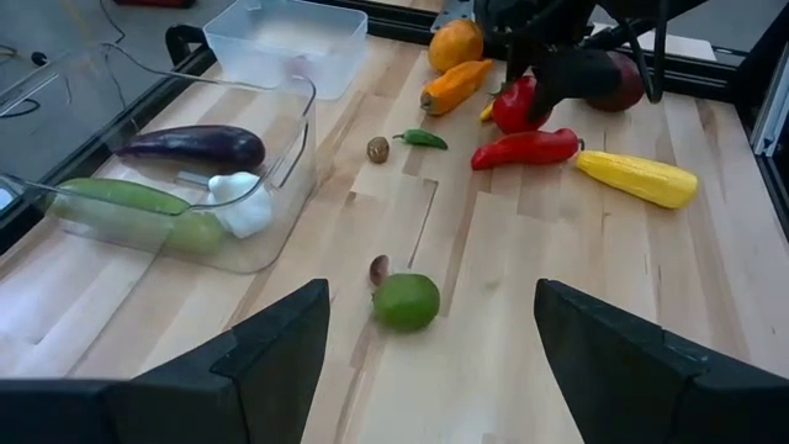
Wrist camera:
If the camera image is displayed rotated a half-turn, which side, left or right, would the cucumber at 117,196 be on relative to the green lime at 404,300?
Right

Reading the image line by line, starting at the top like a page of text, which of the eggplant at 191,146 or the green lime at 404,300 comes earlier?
The eggplant

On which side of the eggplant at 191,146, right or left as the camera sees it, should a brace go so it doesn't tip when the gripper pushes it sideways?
Left

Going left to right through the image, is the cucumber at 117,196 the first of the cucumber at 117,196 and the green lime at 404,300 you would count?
Yes

